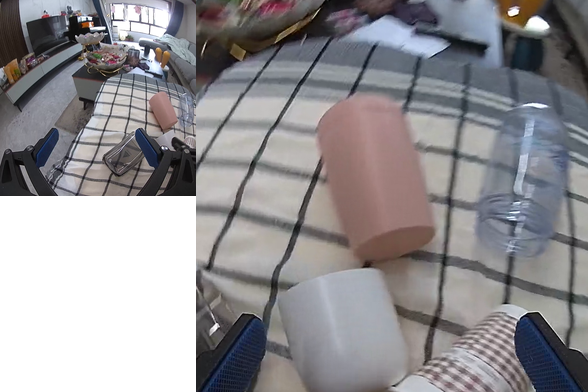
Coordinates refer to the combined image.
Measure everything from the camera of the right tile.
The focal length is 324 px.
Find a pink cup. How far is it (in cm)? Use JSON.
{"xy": [375, 181], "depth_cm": 20.0}
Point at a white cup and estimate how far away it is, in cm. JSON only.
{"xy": [345, 335], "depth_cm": 15.3}
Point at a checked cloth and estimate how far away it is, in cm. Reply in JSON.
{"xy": [260, 202], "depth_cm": 24.9}
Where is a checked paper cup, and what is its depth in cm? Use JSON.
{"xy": [464, 385], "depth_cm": 14.0}
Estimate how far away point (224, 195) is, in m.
0.250
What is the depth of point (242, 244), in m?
0.231
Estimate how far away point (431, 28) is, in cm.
55.6
